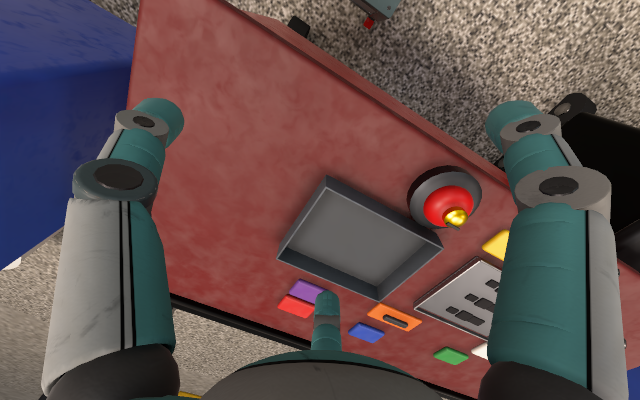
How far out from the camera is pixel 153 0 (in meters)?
0.321

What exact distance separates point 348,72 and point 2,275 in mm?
3132

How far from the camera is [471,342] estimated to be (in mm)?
721

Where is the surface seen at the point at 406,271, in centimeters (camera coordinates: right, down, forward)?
(18.3, 15.1, 53.1)

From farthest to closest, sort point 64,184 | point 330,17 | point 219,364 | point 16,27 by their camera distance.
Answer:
point 219,364, point 330,17, point 64,184, point 16,27

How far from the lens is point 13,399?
3.670 m

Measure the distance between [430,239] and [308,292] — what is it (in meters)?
0.312

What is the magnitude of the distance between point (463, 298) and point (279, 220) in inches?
18.84

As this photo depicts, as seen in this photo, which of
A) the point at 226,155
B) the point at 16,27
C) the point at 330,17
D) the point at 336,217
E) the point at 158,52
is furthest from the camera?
the point at 330,17

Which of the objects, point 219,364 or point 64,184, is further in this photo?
point 219,364

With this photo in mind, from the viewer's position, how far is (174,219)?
52.0 cm

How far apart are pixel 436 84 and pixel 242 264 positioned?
111.0 cm

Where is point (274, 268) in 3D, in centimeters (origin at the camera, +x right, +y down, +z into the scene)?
(-10.7, 16.1, 58.8)

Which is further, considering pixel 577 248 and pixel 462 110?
pixel 462 110

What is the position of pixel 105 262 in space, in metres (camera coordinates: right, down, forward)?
(-0.053, 0.015, 0.062)

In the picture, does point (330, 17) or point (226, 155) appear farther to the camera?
point (330, 17)

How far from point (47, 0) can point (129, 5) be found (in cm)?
38.9

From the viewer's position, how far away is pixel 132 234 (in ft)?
0.231

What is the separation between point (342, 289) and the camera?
0.618 m

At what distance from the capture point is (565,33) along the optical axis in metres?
1.002

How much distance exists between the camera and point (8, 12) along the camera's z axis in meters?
0.571

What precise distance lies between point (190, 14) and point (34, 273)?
283.6 centimetres

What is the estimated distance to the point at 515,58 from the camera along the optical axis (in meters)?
1.056
